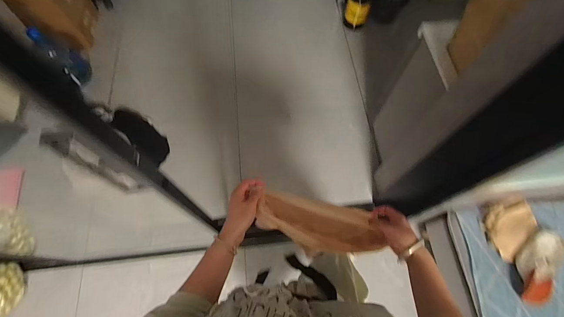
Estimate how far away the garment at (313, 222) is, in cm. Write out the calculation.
Opposite edges: (255, 215), (387, 244)
Physical size ≈ 28.7 cm
Size in pixels = sqrt((387 - 255)^2 + (244 - 215)^2) = 135 px
Focal length ≈ 280 px
Distance = focal length * physical size / size in pixels = 280 * 28.7 / 135 = 59.5 cm
